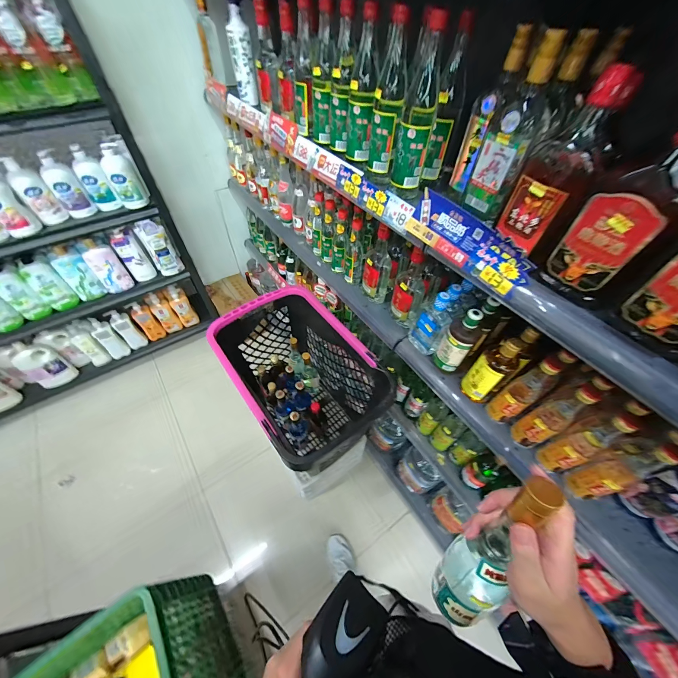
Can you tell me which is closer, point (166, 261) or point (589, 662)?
point (589, 662)

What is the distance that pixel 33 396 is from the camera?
149.2cm

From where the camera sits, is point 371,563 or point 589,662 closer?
point 589,662

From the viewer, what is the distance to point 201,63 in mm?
1090

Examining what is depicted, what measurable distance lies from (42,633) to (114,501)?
2.718ft

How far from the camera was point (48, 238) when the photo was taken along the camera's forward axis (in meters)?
1.10

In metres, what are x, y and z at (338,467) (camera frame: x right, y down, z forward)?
(-0.001, 0.575, 1.272)

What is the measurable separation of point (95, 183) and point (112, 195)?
0.06m

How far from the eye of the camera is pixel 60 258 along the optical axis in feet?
3.79

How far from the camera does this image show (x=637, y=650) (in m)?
0.57

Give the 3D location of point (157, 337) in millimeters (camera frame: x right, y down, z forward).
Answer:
(-1014, -8, 1596)

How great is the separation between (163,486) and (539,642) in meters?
1.83

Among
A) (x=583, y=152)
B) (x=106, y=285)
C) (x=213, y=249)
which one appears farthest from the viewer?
(x=213, y=249)

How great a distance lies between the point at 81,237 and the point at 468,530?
5.220 feet

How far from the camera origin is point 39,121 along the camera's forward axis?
90.4 cm

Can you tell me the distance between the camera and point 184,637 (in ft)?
1.99

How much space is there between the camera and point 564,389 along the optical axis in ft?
1.94

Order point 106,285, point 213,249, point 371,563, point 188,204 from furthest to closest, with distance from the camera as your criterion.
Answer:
point 213,249 → point 188,204 → point 106,285 → point 371,563

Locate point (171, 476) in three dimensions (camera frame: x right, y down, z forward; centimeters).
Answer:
(-95.9, 78.6, 163.5)

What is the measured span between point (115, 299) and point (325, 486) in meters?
1.34

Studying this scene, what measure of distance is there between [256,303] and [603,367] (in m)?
0.89

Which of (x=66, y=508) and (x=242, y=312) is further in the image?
(x=66, y=508)

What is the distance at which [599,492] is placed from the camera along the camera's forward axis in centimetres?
50.3
